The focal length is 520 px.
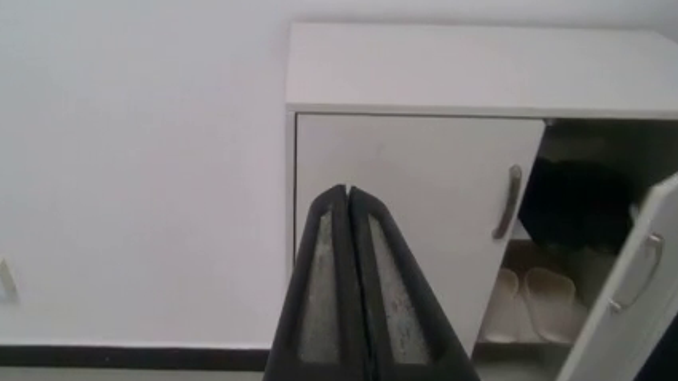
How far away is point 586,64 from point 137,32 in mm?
524

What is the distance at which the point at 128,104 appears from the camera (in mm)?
704

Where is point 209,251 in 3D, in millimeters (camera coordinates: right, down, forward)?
(-215, 101, 845)

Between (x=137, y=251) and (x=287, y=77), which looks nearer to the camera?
(x=287, y=77)

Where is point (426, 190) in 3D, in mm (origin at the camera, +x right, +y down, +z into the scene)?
(82, 1, 499)

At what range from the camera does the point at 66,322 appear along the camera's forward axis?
91.7cm

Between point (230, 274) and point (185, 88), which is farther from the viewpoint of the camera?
point (230, 274)

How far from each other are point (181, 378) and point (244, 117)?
0.56m

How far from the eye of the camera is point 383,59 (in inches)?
21.27

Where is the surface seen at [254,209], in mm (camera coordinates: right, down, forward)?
(-133, 31, 808)

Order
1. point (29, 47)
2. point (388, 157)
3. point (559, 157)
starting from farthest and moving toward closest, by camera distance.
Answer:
point (559, 157) → point (29, 47) → point (388, 157)

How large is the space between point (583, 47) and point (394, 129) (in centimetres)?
30.0

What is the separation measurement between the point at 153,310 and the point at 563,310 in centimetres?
68.3

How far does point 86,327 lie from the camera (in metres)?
0.93

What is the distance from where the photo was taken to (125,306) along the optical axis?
903 millimetres

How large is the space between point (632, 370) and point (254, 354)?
2.047 feet

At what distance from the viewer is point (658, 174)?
658 mm

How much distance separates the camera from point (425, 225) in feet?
1.72

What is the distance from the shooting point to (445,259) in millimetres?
550

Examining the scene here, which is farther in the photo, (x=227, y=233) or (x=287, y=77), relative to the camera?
(x=227, y=233)

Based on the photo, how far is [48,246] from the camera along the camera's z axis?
820 millimetres

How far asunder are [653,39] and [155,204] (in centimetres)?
70.9

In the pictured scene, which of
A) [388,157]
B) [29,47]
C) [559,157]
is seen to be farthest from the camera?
[559,157]
